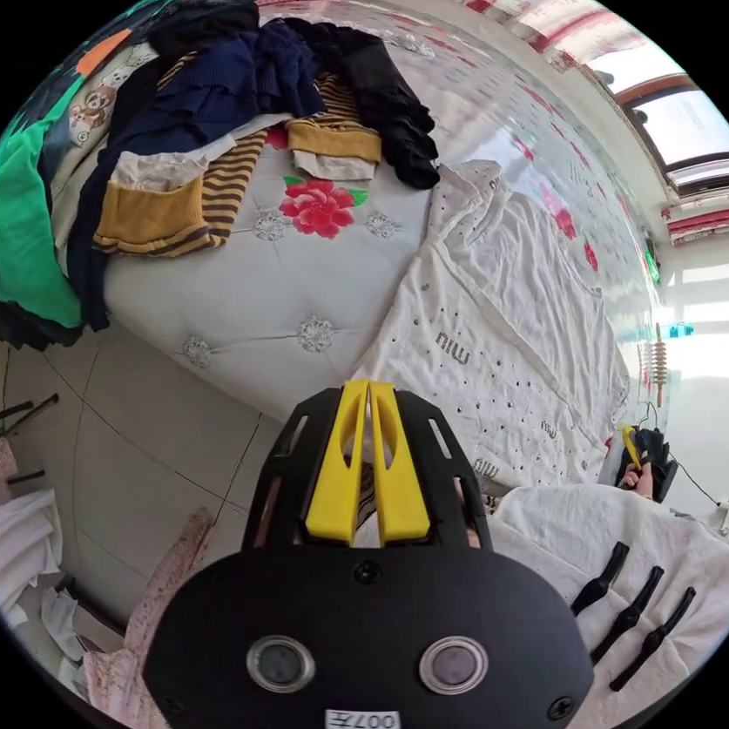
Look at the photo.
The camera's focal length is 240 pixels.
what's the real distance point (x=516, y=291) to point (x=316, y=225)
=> Estimated: 304mm.
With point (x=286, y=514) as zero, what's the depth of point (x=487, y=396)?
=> Depth difference is 239mm.
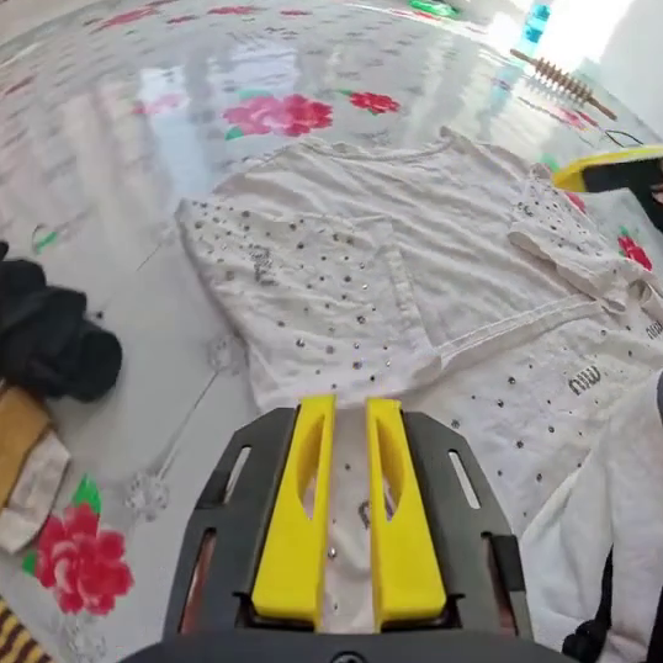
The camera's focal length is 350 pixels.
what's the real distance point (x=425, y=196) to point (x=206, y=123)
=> Estimated: 322mm.
